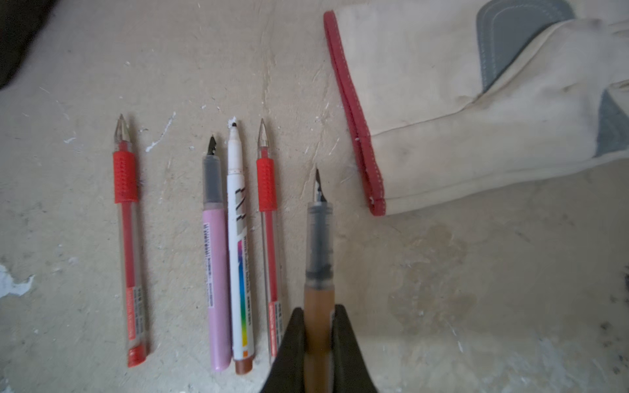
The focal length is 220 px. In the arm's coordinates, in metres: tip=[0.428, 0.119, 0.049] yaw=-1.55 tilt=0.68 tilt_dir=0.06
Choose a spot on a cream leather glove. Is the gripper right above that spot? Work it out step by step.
Cream leather glove: pixel (442, 119)
Going straight down, the gripper lands at: (311, 321)
Gap right in the image ~ 0.077 m
Gap up in the image ~ 0.098 m
Image right, in the arm's axes = (cos(yaw), sin(yaw)) = (cos(-1.55), sin(-1.55)) = (0.021, -1.000)
Image up, in the arm's axes = (-sin(yaw), cos(yaw)) = (1.000, 0.021)
Move = gap right * image right + gap up * image up = 0.077 * (0.021, -1.000) + 0.098 * (1.000, 0.021) = (0.100, -0.075) m
New position = tip + move = (0.428, 0.119) + (0.100, -0.075) = (0.528, 0.044) m
Length of the move = sqrt(0.100**2 + (-0.075)**2) = 0.125 m
Lined up (within 0.02 m)? 0.125 >= 0.02, so no
